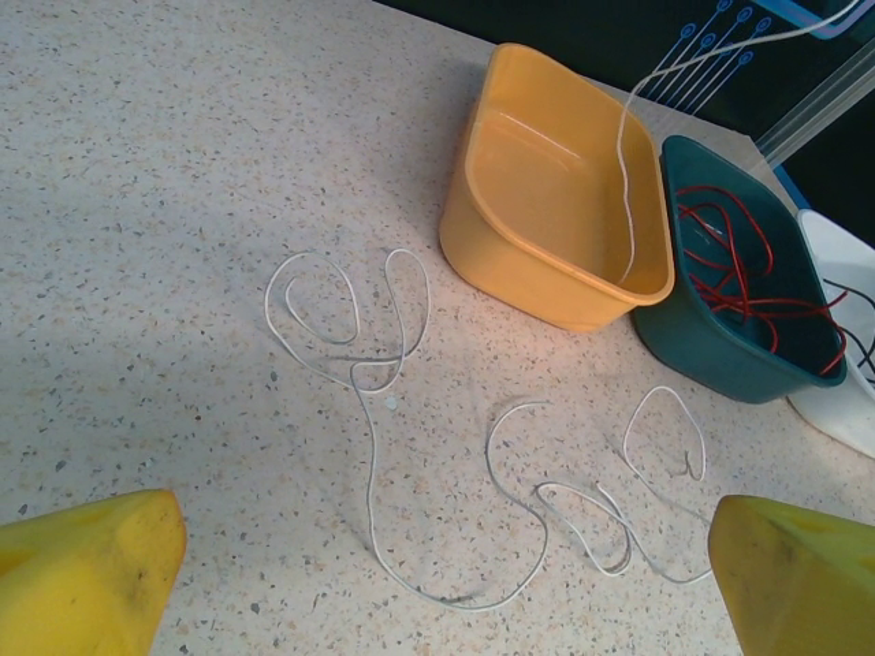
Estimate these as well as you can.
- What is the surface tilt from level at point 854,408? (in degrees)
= 77
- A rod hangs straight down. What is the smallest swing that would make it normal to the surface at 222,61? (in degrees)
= 0
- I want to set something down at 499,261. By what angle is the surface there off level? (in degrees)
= 78
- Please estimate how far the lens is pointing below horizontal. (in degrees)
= 49
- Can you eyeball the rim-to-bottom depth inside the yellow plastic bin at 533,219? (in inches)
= 2.5
